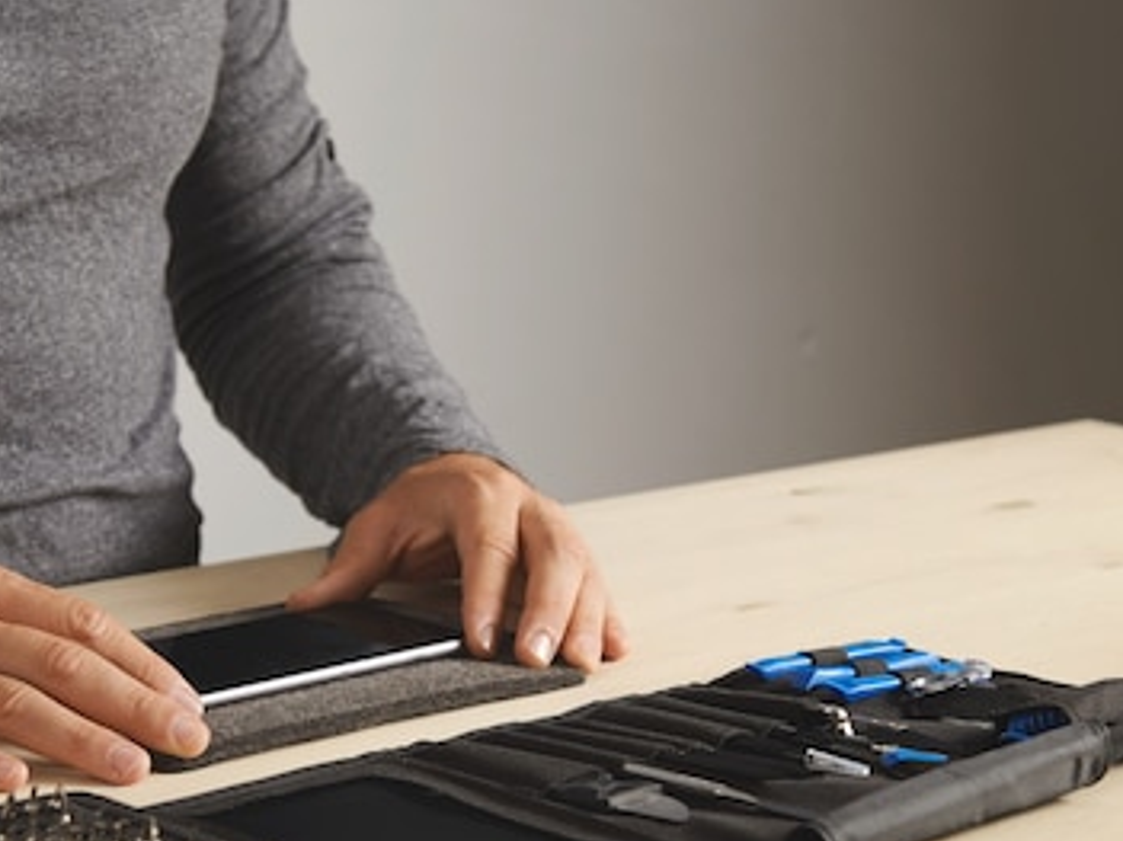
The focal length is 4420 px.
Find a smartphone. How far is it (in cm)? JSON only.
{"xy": [295, 647], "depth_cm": 152.0}
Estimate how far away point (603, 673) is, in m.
1.517
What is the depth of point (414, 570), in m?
1.658
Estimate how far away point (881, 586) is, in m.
1.628
